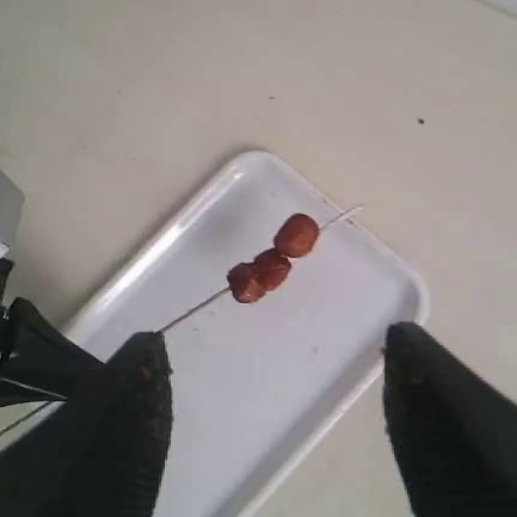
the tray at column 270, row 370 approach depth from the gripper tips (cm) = 24.9
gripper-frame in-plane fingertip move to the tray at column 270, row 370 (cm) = right by 0.4, down by 18.0
